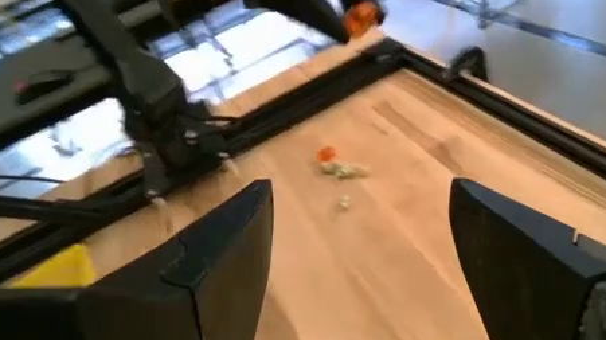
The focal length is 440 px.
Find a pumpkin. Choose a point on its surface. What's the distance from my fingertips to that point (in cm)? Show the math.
Where the fingertips would meet: pixel (369, 195), depth ≈ 10.9 cm
Pumpkin: pixel (359, 16), depth ≈ 25.9 cm
Ahead = object depth − fingertip depth = 25.9 − 10.9 = 15.0 cm
Right of the fingertips ≈ 0.9 cm
Down from the fingertips ≈ -8.1 cm
Distance = √(ahead² + right² + down²) = √(15.0² + 0.9² + (-8.1)²) = 17.1 cm
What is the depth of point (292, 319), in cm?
39.3
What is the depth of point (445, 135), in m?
0.53
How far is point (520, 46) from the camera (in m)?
2.17
